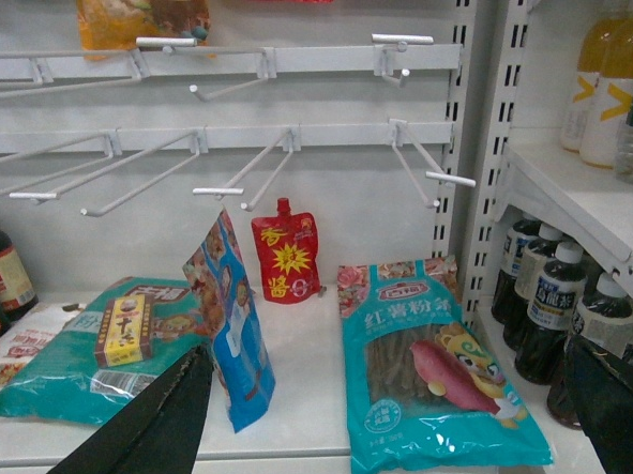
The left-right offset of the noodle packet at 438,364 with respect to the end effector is 103 millimetres right.
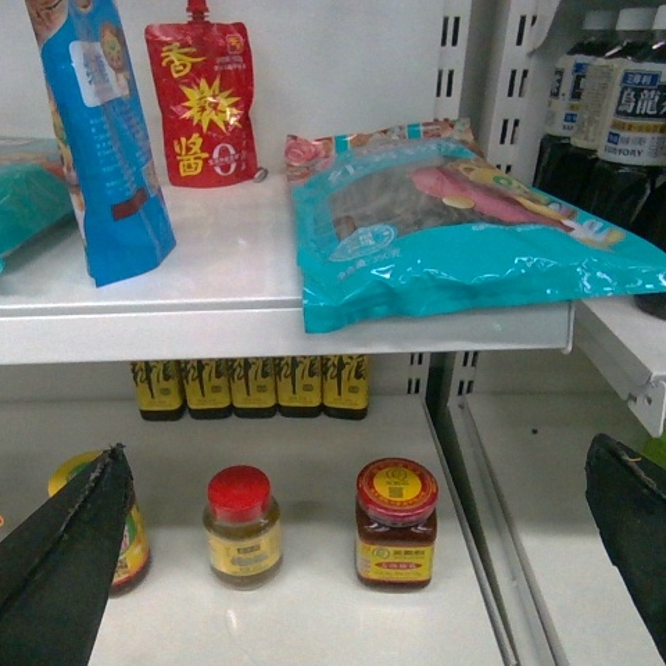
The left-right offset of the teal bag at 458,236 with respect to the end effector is 82 millimetres right.
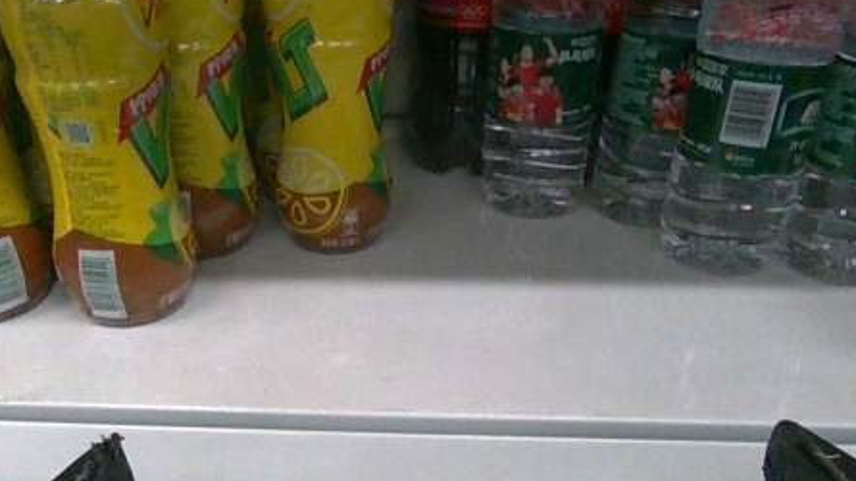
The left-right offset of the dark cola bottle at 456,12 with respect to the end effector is 48 millimetres right.
